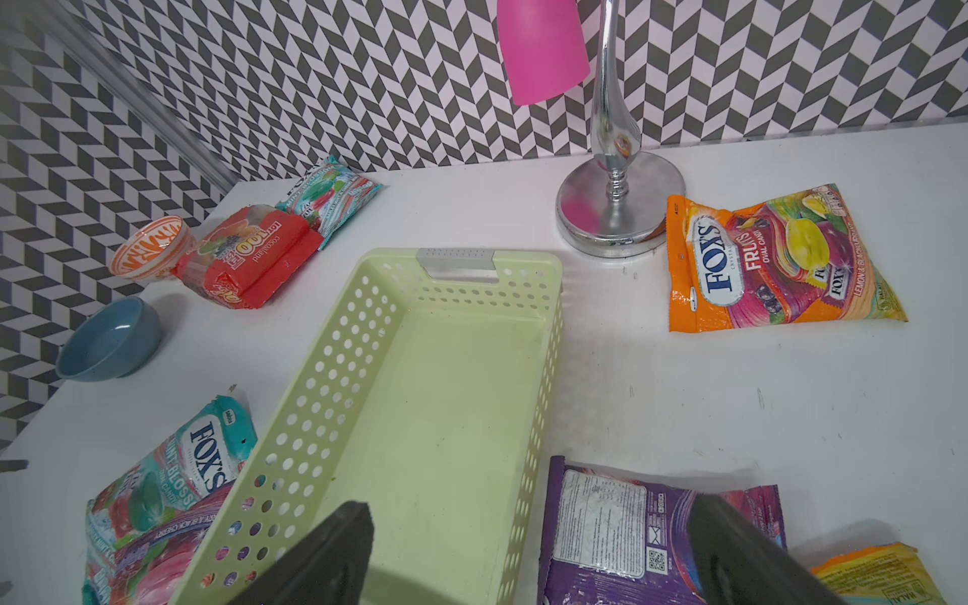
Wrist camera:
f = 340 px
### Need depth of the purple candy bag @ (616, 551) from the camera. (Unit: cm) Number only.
22.7

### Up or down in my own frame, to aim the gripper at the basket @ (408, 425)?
down

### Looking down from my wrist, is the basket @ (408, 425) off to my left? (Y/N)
Y.

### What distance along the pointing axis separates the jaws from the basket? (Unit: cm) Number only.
18.3

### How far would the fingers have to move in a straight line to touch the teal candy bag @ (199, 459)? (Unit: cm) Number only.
42.5

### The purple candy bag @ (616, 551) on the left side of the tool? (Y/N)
N.

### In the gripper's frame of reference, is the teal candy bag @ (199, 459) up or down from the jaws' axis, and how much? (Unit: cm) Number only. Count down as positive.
19.2

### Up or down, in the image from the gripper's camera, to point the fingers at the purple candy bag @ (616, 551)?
down

